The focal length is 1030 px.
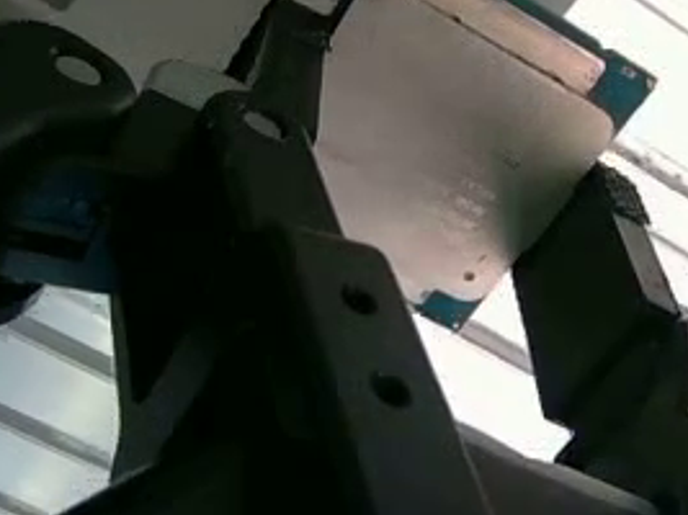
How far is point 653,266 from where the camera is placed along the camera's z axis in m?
0.14

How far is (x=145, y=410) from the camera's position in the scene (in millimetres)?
101

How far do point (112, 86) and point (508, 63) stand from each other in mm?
58

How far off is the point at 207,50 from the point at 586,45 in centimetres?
15.4

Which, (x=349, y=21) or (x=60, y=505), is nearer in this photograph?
(x=349, y=21)

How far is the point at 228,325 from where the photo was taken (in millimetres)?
93

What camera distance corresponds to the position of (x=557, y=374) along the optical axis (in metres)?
0.14

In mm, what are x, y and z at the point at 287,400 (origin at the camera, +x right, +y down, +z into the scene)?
(-4, 11, 81)

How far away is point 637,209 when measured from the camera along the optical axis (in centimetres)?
14.7

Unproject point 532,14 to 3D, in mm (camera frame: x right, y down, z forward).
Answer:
(26, -34, 139)

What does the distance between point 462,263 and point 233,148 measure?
63mm

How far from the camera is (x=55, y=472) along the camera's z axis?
37.6cm

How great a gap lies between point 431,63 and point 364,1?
1.3cm

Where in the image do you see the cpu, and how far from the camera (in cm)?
(457, 142), 14.7 cm

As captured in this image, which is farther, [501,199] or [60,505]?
[60,505]

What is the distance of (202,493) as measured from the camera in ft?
0.25

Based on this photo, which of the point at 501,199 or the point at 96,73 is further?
the point at 501,199

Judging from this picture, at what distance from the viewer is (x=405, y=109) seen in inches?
5.70
